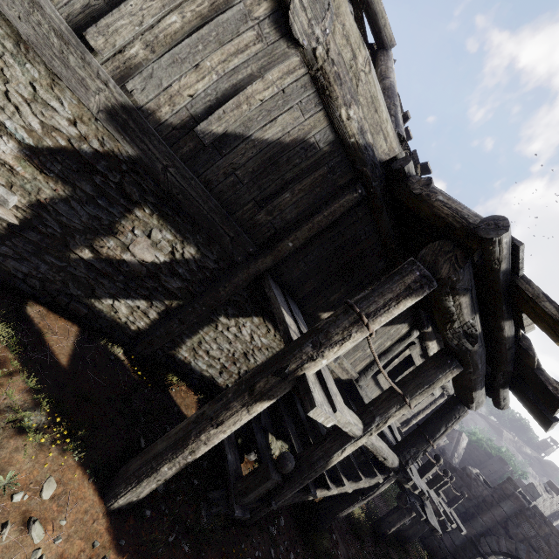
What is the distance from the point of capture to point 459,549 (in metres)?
12.3

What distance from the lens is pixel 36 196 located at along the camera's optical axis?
10.9 ft

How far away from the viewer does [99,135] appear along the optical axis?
3207 millimetres

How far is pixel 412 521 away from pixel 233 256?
12.4 meters

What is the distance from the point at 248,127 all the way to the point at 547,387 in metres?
5.55

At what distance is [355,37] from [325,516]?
8450 mm

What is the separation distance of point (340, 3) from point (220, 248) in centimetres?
350

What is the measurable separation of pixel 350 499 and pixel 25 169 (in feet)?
25.5

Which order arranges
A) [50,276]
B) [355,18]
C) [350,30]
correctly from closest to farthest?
[350,30]
[50,276]
[355,18]

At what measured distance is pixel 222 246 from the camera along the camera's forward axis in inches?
175

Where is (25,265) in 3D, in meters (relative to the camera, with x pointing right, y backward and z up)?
(-3.35, -3.69, 0.19)

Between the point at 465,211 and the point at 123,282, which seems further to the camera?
the point at 123,282

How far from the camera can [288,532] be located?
543 centimetres

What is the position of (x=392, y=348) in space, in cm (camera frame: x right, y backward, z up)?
(307, -758, -186)

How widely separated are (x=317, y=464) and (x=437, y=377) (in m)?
2.34

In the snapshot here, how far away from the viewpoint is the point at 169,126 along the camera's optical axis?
11.1 ft

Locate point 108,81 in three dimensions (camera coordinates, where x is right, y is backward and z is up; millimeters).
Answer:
(-1830, -2996, 2121)

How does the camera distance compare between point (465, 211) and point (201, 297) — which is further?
point (201, 297)

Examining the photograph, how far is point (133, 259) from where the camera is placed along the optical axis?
405 cm

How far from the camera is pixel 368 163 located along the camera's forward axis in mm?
4445

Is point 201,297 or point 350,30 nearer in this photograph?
point 350,30

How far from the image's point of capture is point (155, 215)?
3.89 metres

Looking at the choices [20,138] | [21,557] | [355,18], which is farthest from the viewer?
[355,18]
